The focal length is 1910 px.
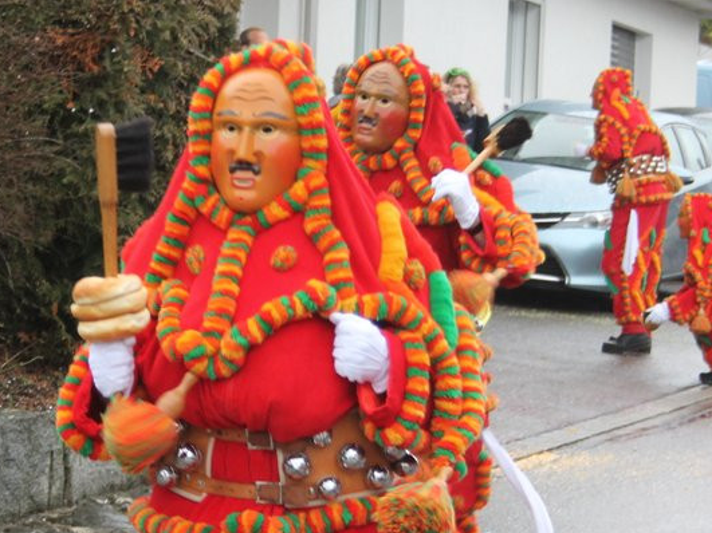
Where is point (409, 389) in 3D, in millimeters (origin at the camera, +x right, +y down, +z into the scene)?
(122, 279, 4342)

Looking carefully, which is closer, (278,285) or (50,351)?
(278,285)

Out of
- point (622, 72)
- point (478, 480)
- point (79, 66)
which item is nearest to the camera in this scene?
point (478, 480)

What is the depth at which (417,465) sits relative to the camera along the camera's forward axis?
4.52 m

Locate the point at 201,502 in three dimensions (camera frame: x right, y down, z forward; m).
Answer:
(-0.36, 0.55, 4.43)

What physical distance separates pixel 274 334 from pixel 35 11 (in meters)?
5.22

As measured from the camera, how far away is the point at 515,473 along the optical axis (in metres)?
5.68

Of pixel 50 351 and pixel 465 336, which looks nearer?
pixel 465 336

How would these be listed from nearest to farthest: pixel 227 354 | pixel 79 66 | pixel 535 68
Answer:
1. pixel 227 354
2. pixel 79 66
3. pixel 535 68

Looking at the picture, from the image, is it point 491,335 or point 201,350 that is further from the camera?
point 491,335

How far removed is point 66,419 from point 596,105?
31.4 feet

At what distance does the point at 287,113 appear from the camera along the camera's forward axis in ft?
14.6

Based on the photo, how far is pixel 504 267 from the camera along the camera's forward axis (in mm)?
6281

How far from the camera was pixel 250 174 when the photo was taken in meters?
4.43

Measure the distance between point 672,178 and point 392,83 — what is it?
304 inches

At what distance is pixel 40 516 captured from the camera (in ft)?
27.2

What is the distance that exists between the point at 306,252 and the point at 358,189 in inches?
8.7

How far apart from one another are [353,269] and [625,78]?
9.36 metres

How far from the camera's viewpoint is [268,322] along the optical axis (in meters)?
4.30

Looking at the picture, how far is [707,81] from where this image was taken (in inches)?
1193

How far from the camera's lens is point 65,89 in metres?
9.07

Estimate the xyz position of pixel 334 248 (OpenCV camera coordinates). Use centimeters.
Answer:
(-5, -4, 441)

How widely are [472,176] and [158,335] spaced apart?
231 centimetres
